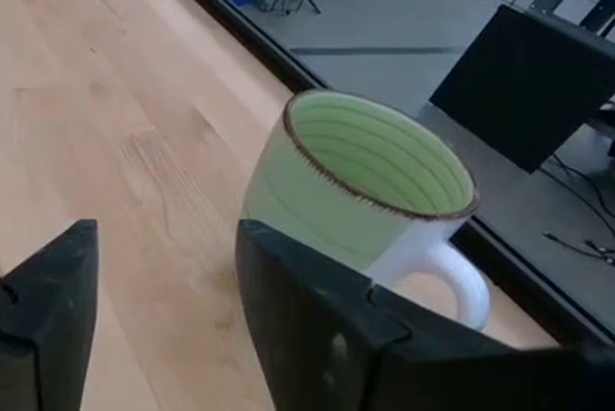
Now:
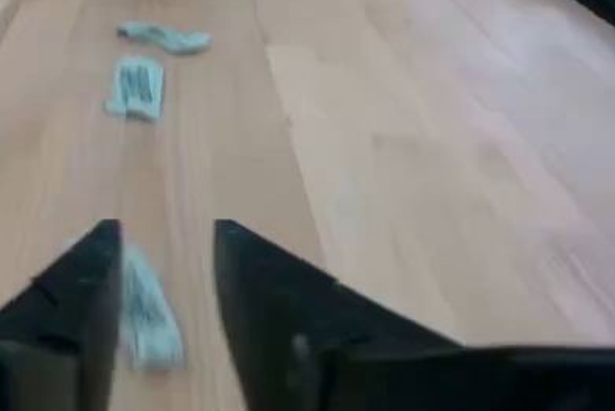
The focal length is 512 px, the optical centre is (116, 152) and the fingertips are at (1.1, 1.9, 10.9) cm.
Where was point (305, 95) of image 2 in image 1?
out of view
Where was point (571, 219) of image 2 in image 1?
[142, 125]
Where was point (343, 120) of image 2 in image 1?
out of view
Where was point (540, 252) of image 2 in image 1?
[121, 150]
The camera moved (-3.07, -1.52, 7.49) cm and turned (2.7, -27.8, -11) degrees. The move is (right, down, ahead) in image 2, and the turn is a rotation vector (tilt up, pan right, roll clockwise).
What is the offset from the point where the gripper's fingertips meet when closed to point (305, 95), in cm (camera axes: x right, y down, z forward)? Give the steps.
Match in image 1: out of view, so can't triangulate
Estimated depth ≈ 32.0 cm
Right of the camera = (x - centre x) * depth / focal length = (305 - 116) * 32.0 / 512 = 11.8 cm
Down from the camera = (y - centre y) * depth / focal length = (95 - 152) * 32.0 / 512 = -3.6 cm
From the fingertips = (right, down, depth) - fingertips = (11.8, -3.6, 32.0) - (1.1, 1.9, 10.9) = (10.7, -5.5, 21.1) cm
If I closed now, would that point be between the fingertips? no
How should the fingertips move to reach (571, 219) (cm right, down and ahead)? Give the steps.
Match in image 1: (142, 125)
Lens distortion: small
With the camera's turn undone = (142, 125) rotated by (-2.7, 27.8, 11) degrees = (421, 180)
Disparity in x = 421 - 571 = -150 px
Pixels from centre = 421 - 116 = 305 px
Depth = (focal length * move right - pixels from centre * move ahead) / disparity = (512 * (-3.07) - 305 * 7.49) / (-150) = (-1571.84 - 2284.45) / (-150) = -3856.29 / (-150) = 25.7 cm
Right of the camera ≈ 23.2 cm
Down from the camera ≈ 3.4 cm
From the fingertips = (right, down, depth) - fingertips = (23.2, 3.4, 25.7) - (1.1, 1.9, 10.9) = (22.1, 1.5, 14.8) cm
If I closed now, would that point be between the fingertips? no
